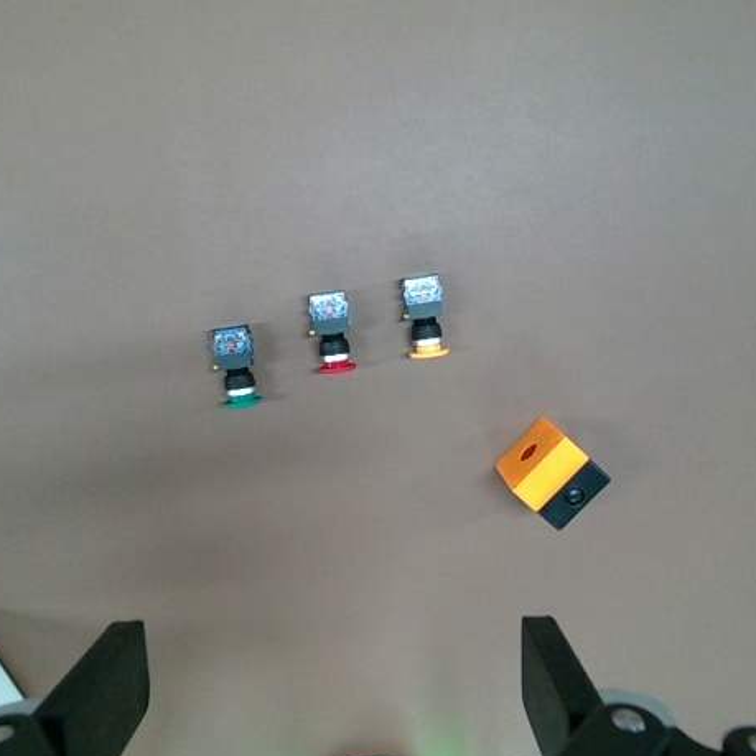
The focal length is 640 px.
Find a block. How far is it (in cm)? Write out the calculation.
Position in the image: (549, 473)
Edges: (518, 442), (582, 506)
Apparent size = sqrt((582 - 518)^2 + (506 - 442)^2) = 91 px
Physical size: about 8.9 cm
Depth = focal length * physical size / apparent size = 640 * 8.9 / 91 = 62.6 cm
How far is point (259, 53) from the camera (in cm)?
56.7
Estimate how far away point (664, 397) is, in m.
0.661
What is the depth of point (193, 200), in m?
0.595
